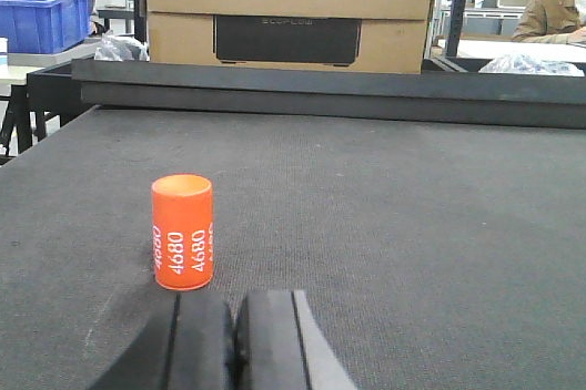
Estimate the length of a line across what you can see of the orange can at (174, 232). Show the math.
Actual span ≈ 4.5 cm
Edges: (152, 233), (212, 231)
Apparent span = √((212 − 152)² + (233 − 231)²) = 60 px
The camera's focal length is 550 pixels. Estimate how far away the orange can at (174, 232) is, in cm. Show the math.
Distance from the camera = focal length × actual span / apparent span = 550 × 4.5 / 60 = 41.2 cm
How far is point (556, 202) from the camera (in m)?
0.607
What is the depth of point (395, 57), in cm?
92.7
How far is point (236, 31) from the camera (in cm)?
92.2
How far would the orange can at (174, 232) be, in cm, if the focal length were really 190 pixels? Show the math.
Distance from the camera = focal length × actual span / apparent span = 190 × 4.5 / 60 = 14.2 cm
